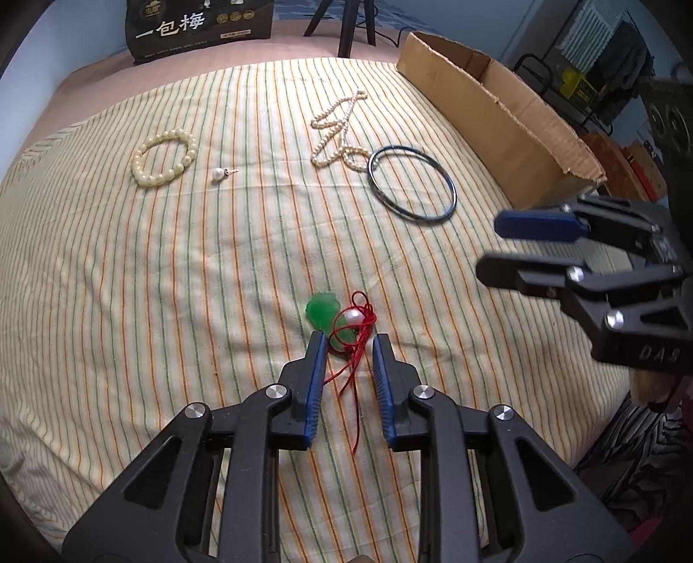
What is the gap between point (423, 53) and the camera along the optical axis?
0.206 m

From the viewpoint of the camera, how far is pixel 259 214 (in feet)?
0.485

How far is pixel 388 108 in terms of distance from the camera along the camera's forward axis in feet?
0.734

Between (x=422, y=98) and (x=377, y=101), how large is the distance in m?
0.065

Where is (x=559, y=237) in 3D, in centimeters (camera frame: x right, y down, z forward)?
(12.2, -2.1, 11.7)

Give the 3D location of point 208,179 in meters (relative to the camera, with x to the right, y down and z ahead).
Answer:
(-0.091, -0.062, 0.151)

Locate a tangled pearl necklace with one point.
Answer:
[339,129]

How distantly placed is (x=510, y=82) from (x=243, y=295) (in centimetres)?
43.8

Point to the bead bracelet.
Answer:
(164, 157)

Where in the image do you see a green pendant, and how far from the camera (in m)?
(322,310), 0.132 m

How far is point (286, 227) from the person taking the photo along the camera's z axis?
5.81 inches

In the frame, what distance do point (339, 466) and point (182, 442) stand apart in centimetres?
8.4

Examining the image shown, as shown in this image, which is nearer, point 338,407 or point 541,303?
point 338,407

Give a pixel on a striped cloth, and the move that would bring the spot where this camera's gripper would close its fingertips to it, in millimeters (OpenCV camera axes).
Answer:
(130, 268), offset (-127, -38, -12)

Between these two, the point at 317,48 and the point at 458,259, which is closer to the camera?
the point at 458,259

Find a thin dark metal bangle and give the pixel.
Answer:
(411, 184)

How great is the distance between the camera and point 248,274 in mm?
134

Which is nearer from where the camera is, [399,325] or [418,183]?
[399,325]

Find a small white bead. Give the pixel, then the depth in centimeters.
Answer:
[354,316], 13.3 centimeters

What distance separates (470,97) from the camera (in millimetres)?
185

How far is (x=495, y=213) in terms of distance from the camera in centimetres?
19.0

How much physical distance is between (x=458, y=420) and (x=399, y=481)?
0.256ft

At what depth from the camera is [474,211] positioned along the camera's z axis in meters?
0.185
